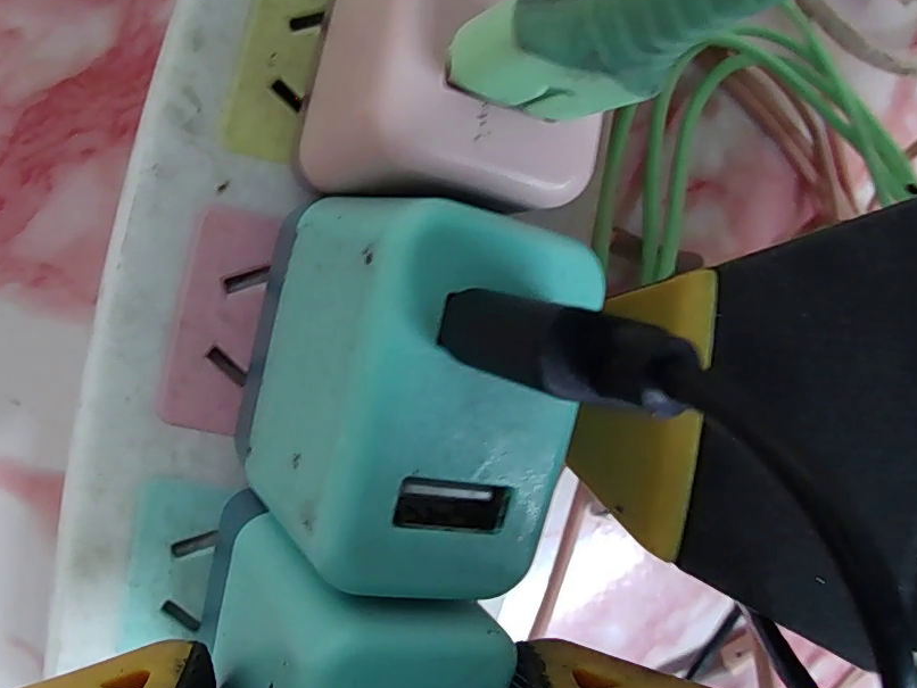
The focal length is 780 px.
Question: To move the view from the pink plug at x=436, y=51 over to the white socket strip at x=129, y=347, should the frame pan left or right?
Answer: left

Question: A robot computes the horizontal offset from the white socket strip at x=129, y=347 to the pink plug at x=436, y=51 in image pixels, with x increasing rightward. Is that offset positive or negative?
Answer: positive

